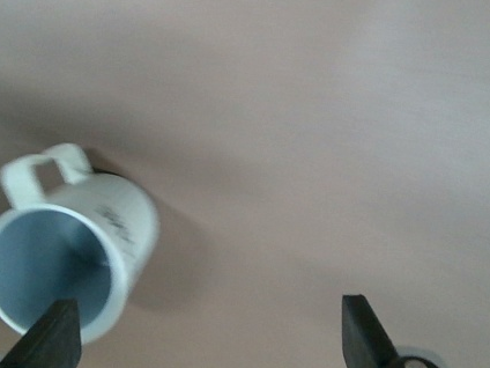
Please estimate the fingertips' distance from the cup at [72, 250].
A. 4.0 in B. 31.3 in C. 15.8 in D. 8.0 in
D.
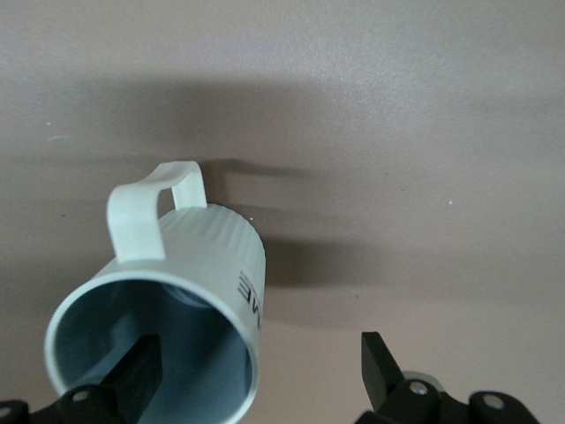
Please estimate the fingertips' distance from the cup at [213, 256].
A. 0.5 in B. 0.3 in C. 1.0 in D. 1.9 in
D.
